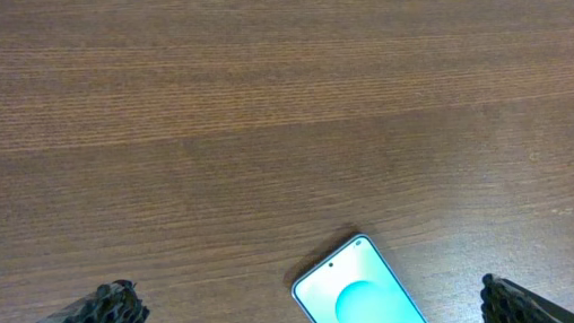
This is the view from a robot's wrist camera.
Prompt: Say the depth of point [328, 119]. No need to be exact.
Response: ~28 cm

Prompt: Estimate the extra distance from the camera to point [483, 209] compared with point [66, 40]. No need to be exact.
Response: ~4 cm

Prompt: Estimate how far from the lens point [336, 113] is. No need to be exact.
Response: ~28 cm

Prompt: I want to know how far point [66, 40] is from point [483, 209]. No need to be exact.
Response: ~33 cm

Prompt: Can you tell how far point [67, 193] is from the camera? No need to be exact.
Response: ~25 cm

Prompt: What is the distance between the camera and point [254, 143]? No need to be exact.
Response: ~27 cm

